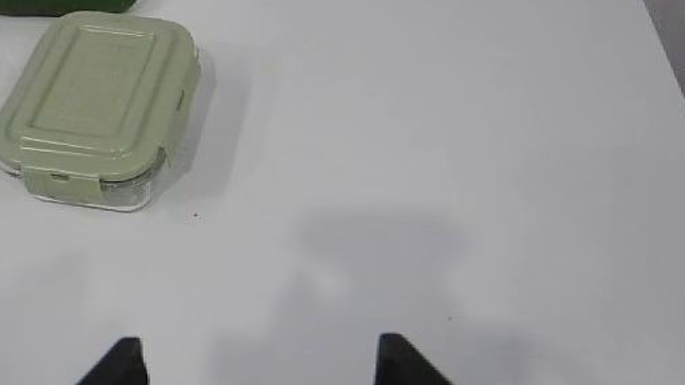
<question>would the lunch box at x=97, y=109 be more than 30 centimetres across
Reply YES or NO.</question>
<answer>NO</answer>
